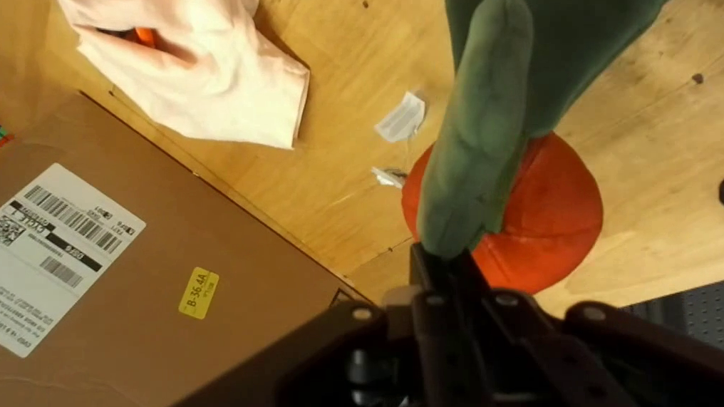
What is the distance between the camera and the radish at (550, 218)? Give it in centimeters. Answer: 18.2
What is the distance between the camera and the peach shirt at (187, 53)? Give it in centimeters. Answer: 37.4
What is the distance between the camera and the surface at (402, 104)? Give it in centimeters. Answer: 38.6
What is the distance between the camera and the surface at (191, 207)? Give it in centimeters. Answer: 52.8
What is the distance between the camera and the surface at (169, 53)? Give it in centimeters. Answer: 37.9
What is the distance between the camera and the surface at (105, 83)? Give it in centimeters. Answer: 51.2
